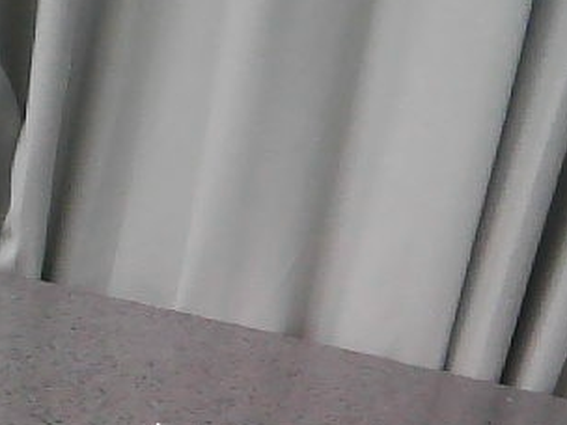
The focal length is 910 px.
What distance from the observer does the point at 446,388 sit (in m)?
0.736

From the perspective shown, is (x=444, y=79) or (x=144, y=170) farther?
(x=144, y=170)

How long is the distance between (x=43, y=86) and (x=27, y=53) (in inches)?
1.51

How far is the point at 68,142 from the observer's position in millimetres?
749

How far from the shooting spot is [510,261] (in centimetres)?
74.3

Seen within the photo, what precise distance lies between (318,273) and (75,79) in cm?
24.9

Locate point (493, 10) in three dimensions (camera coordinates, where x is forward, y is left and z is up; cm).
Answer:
(69.1, -15.7, 15.1)

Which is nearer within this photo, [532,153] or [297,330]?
[532,153]

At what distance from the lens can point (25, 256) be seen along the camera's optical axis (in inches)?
29.96

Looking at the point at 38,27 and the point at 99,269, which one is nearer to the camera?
the point at 38,27

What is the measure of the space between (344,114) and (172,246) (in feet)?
0.593

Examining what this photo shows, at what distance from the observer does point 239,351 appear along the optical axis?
717 mm

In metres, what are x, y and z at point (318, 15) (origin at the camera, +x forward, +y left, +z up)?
(0.707, -0.027, 0.150)

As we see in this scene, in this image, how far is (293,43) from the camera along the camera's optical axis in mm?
710

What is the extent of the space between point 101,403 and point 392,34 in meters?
0.352

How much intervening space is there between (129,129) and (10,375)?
24.2 cm

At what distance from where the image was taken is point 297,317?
77.7 cm

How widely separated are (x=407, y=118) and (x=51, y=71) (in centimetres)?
27.6

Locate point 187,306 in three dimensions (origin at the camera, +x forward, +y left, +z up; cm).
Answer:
(76.8, 8.1, -7.9)

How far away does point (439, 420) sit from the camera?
2.217 feet

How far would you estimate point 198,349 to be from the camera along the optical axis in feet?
2.310
